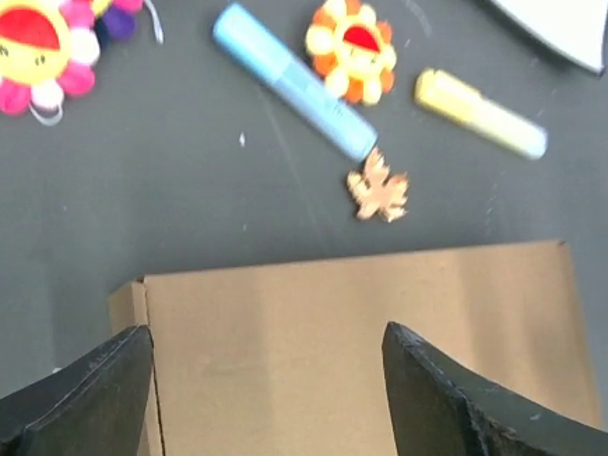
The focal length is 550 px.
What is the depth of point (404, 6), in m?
0.385
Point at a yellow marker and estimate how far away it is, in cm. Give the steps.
Location: (442, 93)
Edge pixels: (473, 131), (489, 100)
Size in the image = √((489 - 473)² + (131 - 100)²) = 35 px
Physical size ≈ 2.4 cm
Depth = focal length · physical size / size in the image = 550 · 2.4 / 35 = 37.7 cm
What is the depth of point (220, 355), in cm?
22.6
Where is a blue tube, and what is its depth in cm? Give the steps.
Location: (241, 35)
Edge pixels: (219, 15), (368, 151)
Size in the image = √((368 - 219)² + (151 - 15)²) = 202 px
Physical size ≈ 11.8 cm
Depth = focal length · physical size / size in the image = 550 · 11.8 / 202 = 32.1 cm
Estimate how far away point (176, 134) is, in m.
0.298
